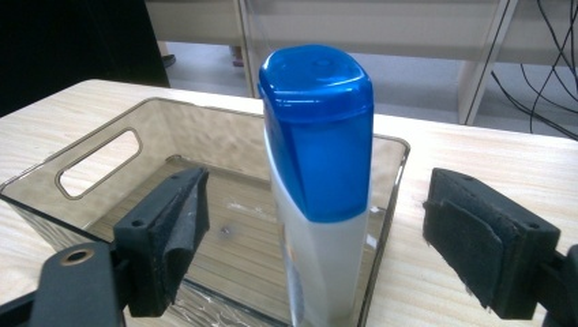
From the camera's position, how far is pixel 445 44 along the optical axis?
1292mm

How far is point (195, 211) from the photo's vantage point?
90mm

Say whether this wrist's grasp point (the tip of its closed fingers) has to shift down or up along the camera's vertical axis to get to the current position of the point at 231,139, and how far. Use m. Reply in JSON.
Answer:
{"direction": "up", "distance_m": 0.034}

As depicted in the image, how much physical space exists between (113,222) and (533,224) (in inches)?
12.03

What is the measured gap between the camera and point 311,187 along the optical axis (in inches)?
3.41

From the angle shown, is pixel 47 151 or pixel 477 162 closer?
pixel 477 162

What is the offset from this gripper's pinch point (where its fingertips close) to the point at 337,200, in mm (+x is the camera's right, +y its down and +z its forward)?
(6, 3, -24)

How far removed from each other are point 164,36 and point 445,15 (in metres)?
1.547

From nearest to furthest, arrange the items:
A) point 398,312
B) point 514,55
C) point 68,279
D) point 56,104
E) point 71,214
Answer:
1. point 68,279
2. point 398,312
3. point 71,214
4. point 56,104
5. point 514,55

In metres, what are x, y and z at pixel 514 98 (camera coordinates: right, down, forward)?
(1.206, -0.351, 1.560)

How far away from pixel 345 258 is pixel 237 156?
0.225 meters

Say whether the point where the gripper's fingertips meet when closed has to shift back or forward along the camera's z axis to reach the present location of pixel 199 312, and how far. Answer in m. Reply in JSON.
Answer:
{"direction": "forward", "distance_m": 0.056}

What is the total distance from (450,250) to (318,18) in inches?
59.90

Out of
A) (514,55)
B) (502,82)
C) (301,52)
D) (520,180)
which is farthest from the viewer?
(502,82)

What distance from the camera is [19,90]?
0.899 meters

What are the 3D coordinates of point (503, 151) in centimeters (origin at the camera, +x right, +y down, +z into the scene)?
(23.5, -1.4, 31.9)

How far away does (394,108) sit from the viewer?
1.632 m

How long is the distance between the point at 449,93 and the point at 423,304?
5.913 ft

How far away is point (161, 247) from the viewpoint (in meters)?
0.070

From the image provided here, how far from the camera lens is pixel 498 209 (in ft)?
0.232

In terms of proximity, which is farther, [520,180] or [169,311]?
[520,180]

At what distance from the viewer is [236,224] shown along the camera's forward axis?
26.8 centimetres

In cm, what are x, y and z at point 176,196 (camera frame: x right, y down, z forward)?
(-3.0, 0.9, 7.9)

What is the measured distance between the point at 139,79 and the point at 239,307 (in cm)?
135.6

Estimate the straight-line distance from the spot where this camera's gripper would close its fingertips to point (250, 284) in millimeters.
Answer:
142

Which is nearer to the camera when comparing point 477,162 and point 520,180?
point 520,180

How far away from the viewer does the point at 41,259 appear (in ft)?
0.831
